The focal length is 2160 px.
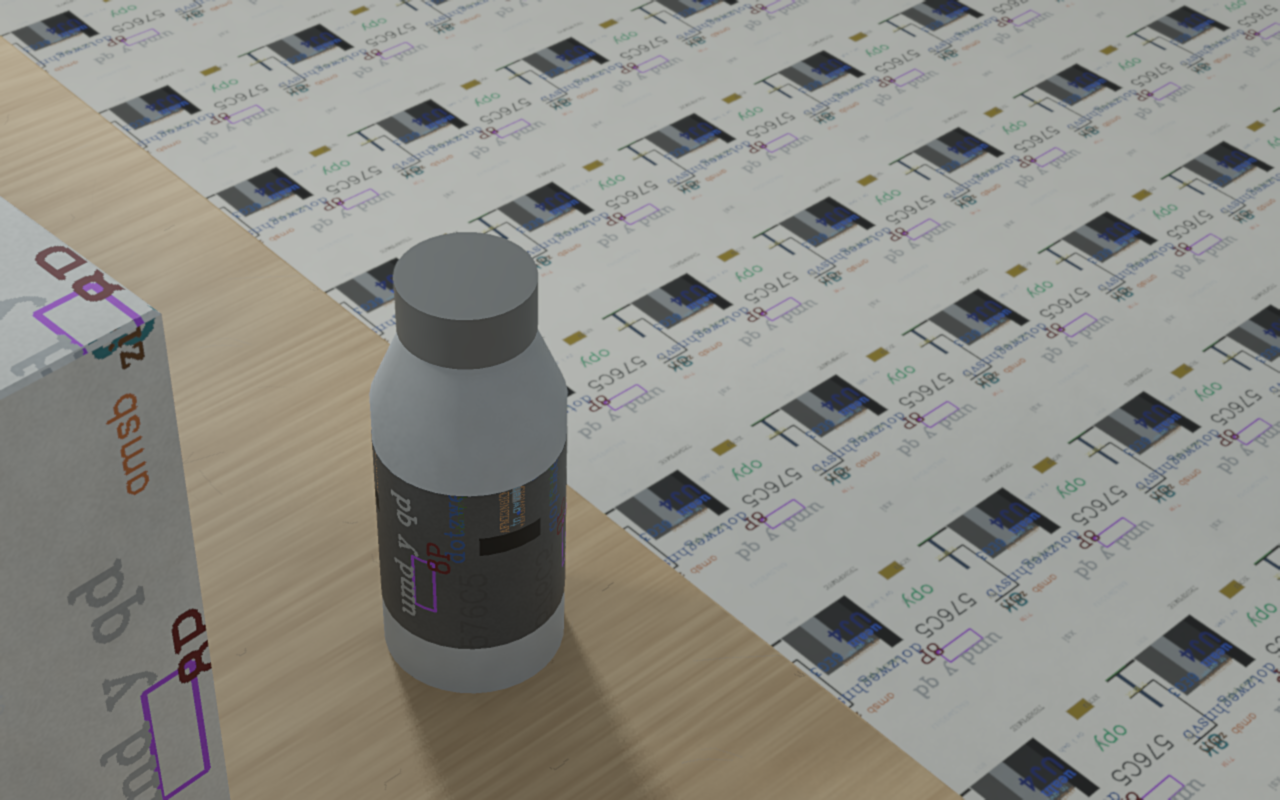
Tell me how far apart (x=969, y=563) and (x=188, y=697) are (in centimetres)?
110.0

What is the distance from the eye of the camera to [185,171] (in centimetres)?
170.6

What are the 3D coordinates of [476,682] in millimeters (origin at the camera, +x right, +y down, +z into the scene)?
(-38, 65, 496)

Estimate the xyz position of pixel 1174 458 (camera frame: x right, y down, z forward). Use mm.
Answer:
(369, 40, 1486)

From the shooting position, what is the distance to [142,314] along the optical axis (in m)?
0.294

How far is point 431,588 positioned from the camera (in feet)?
1.566

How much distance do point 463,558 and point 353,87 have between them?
138.4 centimetres

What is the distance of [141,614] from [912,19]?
1.671 meters

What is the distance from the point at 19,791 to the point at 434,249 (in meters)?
0.166

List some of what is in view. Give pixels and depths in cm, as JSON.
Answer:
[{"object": "bottle", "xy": [470, 468], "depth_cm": 45.2}]

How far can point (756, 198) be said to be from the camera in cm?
170.4

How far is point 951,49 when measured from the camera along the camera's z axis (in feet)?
6.182

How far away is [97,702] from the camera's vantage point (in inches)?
12.80

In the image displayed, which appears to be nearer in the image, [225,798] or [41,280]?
[41,280]

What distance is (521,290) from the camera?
442 millimetres

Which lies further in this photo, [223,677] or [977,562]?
[977,562]

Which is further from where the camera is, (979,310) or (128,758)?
(979,310)

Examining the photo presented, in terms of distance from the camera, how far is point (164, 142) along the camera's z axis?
1.735 metres
